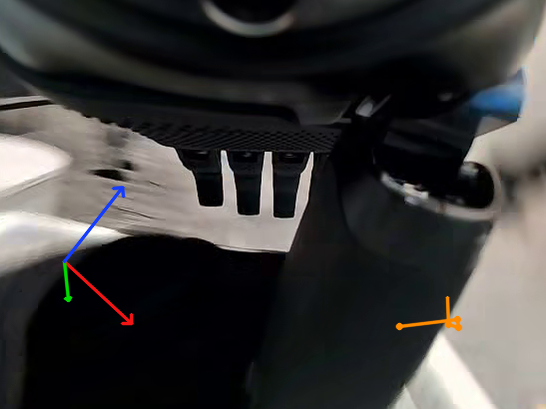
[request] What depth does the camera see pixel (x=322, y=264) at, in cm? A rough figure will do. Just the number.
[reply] 7
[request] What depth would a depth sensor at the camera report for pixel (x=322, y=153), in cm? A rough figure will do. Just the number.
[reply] 8
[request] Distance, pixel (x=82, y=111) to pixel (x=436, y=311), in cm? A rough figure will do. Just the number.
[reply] 8
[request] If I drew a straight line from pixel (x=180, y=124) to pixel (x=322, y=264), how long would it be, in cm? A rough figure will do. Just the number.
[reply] 4
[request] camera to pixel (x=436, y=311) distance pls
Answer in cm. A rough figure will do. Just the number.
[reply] 6
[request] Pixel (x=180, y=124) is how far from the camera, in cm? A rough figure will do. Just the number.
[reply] 7
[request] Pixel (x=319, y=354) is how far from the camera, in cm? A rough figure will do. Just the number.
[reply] 8
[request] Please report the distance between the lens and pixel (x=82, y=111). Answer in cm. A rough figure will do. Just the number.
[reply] 6
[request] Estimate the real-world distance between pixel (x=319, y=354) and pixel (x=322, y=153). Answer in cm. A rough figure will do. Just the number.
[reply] 5
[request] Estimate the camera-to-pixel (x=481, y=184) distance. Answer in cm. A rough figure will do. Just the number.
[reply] 6
